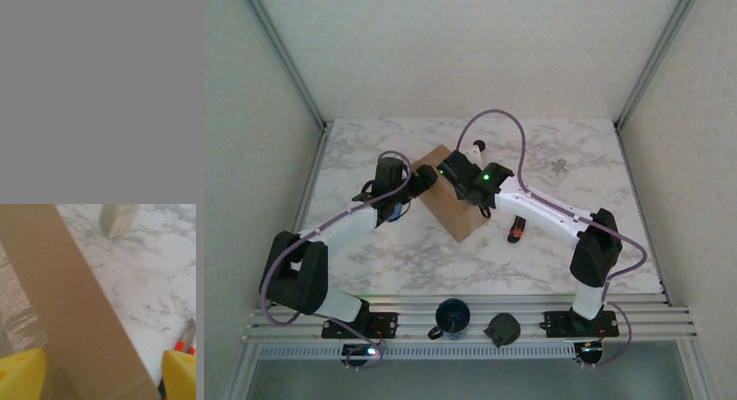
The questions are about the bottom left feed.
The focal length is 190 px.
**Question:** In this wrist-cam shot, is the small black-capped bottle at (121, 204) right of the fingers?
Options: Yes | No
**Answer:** Yes

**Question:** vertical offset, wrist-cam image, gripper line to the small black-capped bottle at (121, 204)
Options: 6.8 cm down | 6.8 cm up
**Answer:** 6.8 cm up

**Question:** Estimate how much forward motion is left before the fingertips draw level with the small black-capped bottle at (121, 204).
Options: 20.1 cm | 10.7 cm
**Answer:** 20.1 cm

